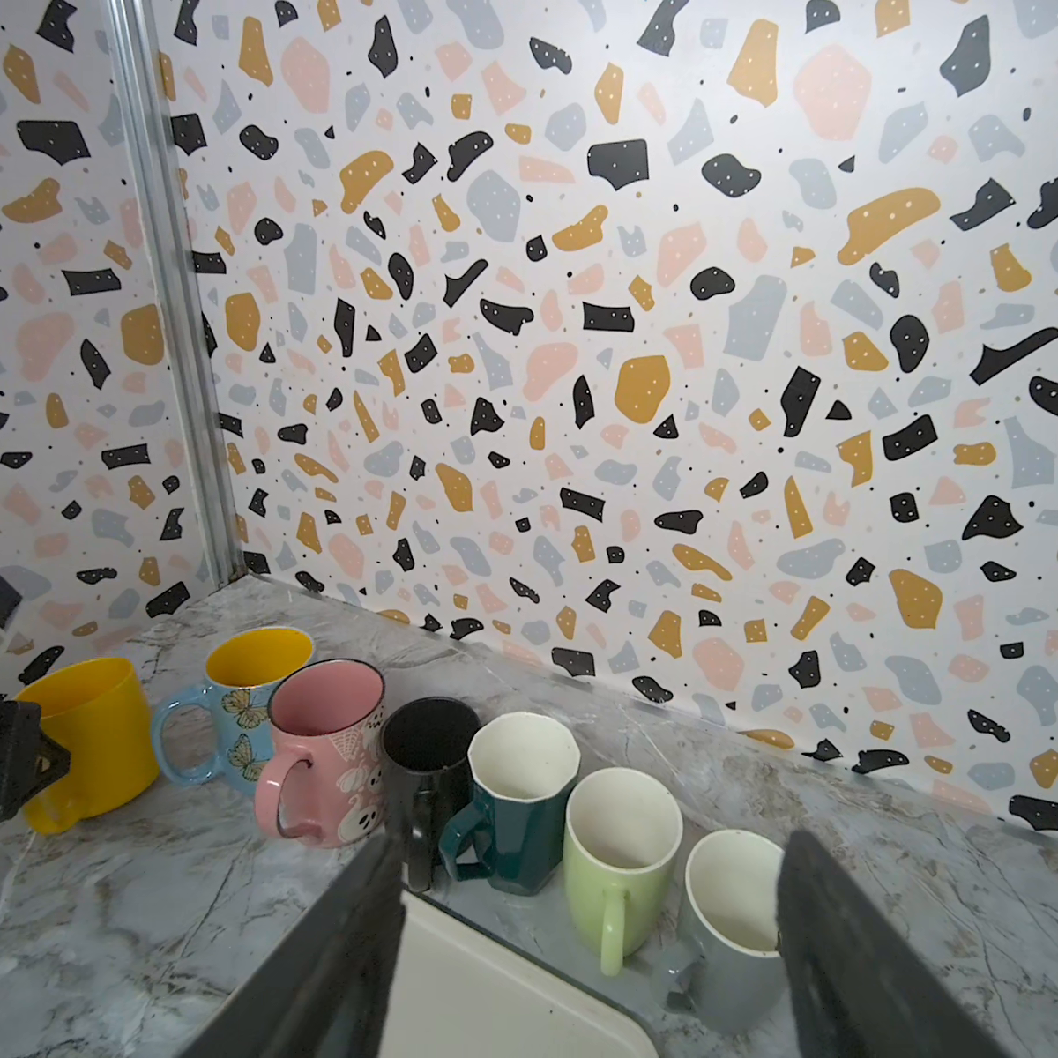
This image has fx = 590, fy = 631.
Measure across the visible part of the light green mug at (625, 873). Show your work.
Actual size ~ 7.0 cm
Opposite edges: (563, 857), (667, 885)
Apparent size = sqrt((667 - 563)**2 + (885 - 857)**2) = 108 px
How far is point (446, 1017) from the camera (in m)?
0.389
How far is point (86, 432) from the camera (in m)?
0.676
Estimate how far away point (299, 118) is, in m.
0.611
